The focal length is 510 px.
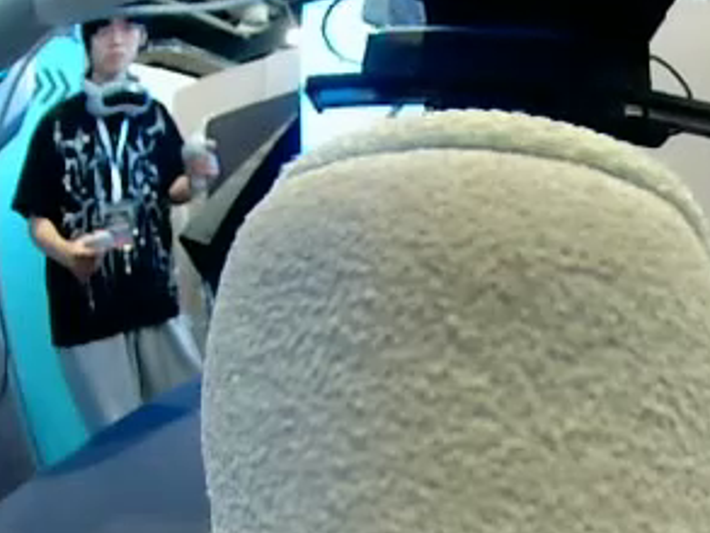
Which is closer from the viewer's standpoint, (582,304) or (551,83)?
(582,304)

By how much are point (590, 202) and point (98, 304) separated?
4.261 feet

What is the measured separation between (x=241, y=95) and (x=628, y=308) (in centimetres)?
282.0

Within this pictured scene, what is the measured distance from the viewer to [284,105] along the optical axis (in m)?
2.389

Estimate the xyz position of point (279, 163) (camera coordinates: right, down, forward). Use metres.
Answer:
(-0.318, -0.424, 2.052)

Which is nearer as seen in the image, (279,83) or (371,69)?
(371,69)

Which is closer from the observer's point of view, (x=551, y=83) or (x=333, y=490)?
(x=333, y=490)

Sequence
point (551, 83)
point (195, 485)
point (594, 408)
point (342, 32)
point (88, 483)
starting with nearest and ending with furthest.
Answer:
point (594, 408)
point (551, 83)
point (195, 485)
point (88, 483)
point (342, 32)

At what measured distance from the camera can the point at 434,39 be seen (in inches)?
5.38

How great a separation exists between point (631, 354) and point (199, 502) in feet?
0.803

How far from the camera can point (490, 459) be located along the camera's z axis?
0.043 meters

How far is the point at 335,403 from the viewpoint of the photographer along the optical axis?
0.050 meters

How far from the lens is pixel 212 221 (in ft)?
6.608

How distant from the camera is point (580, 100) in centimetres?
13.2

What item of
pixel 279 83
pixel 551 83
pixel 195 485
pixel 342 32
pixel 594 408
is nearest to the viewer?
pixel 594 408

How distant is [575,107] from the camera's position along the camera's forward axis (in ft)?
0.435

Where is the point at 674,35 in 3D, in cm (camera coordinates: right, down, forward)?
(113.3, -102.2, 161.0)

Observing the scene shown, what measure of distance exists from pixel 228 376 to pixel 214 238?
77.84 inches

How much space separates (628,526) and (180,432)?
1.165ft

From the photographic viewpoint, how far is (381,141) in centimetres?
6.1

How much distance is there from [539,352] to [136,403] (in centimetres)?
139.5

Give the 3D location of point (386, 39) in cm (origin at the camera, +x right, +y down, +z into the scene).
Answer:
(0.5, -6.6, 13.9)

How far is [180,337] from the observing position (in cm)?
139.9
